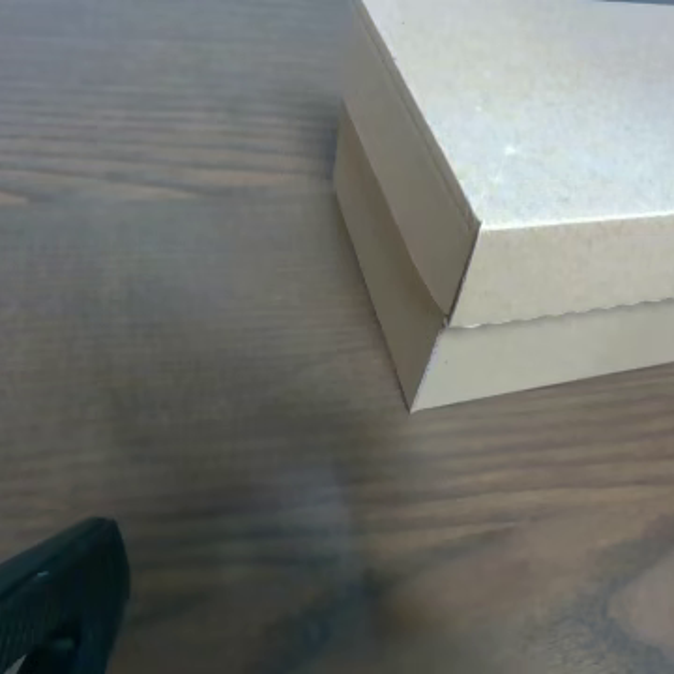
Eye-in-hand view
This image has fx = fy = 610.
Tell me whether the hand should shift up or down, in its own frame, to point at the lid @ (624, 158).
up

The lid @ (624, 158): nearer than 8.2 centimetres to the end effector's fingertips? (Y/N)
N

